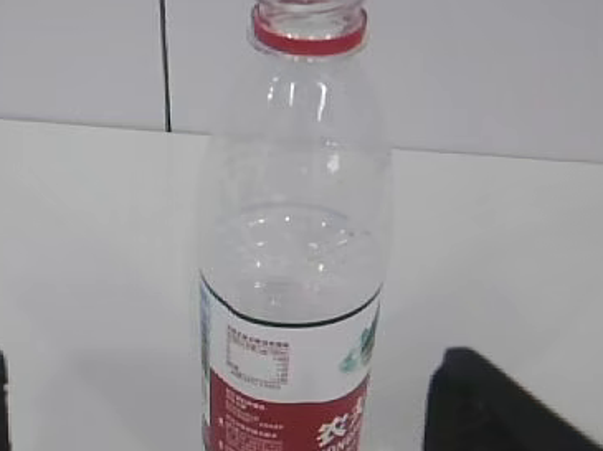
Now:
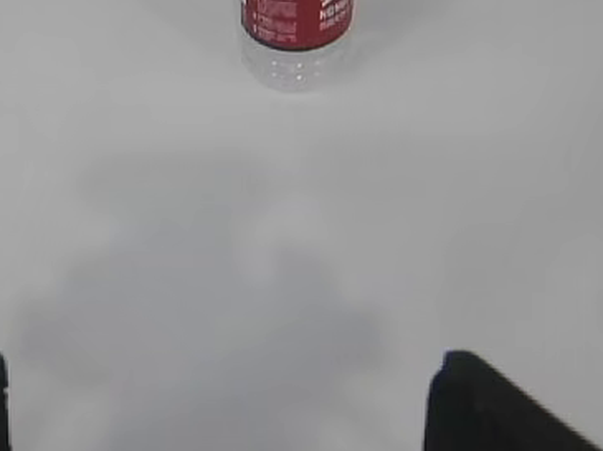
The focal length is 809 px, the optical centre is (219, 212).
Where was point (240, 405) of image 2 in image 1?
out of view
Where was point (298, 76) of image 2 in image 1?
out of view
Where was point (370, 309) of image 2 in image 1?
out of view
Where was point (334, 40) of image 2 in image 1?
out of view
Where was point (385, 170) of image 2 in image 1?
out of view
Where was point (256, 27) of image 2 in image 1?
out of view
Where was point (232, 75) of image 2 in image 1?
out of view
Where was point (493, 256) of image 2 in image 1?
out of view
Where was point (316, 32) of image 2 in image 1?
out of view
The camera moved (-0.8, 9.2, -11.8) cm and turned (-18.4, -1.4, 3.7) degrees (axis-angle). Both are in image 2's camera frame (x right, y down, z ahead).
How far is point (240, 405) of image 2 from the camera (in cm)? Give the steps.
Match in image 1: out of view, so can't triangulate
Depth by eye ≈ 36.7 cm
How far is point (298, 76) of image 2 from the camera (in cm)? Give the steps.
Match in image 1: out of view, so can't triangulate
Depth by eye ≈ 46.2 cm
